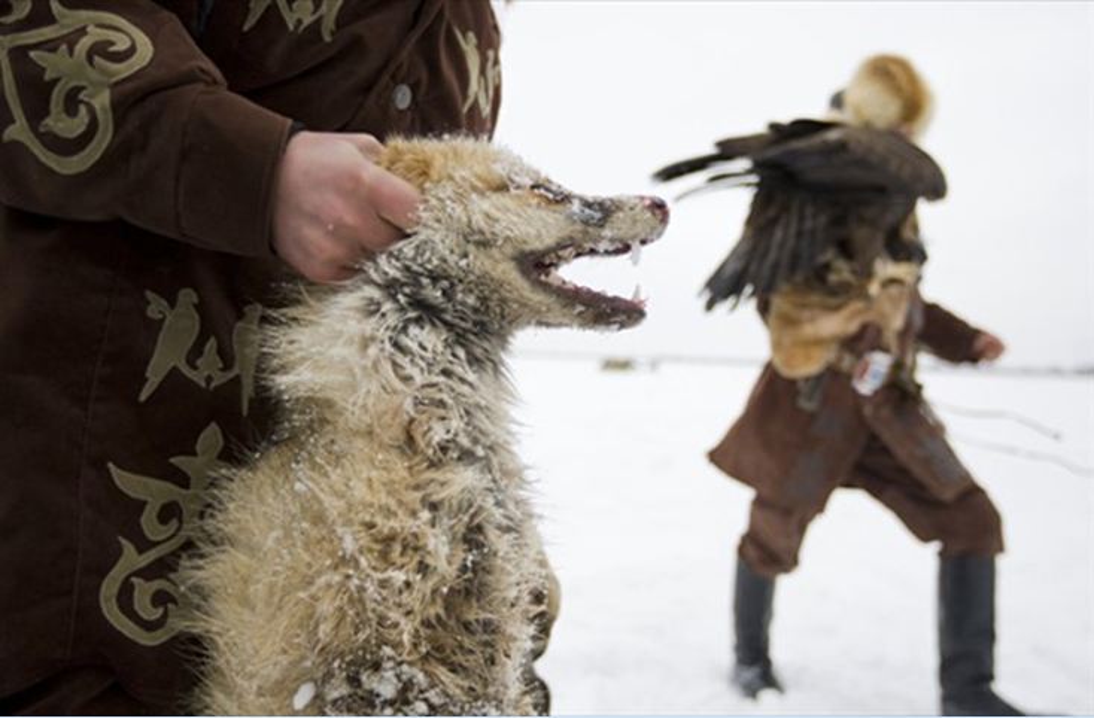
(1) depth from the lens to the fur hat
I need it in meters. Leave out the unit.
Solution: 3.74
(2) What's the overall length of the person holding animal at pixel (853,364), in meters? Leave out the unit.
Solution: 1.56
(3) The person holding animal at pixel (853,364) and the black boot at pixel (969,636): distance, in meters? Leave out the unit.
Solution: 0.71
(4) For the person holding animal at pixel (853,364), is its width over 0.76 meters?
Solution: Nope
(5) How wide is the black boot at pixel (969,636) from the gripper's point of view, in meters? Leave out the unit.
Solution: 0.13
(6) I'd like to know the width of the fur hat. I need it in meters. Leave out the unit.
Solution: 0.22
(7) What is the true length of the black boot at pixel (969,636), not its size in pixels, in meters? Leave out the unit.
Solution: 0.38
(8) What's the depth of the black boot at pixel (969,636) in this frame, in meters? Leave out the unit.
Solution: 3.47
